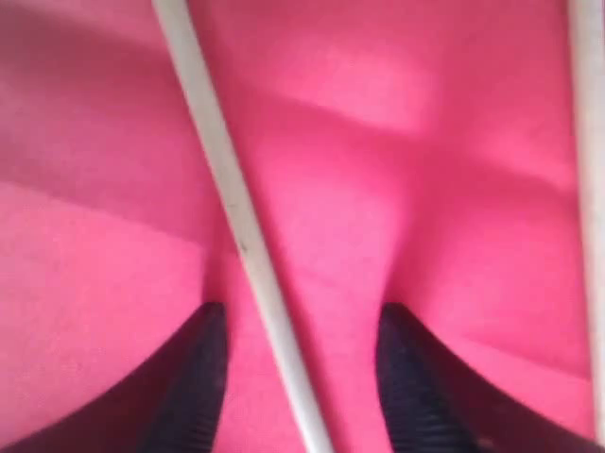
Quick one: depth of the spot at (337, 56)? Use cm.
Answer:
I'd estimate 10.9 cm.
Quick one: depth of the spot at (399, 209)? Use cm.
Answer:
I'd estimate 11.4 cm.
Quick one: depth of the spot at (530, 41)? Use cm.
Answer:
I'd estimate 10.8 cm.
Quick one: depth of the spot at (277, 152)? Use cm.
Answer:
I'd estimate 11.2 cm.
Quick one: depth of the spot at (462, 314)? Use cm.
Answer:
I'd estimate 11.8 cm.
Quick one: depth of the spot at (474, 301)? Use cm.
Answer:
I'd estimate 11.8 cm.
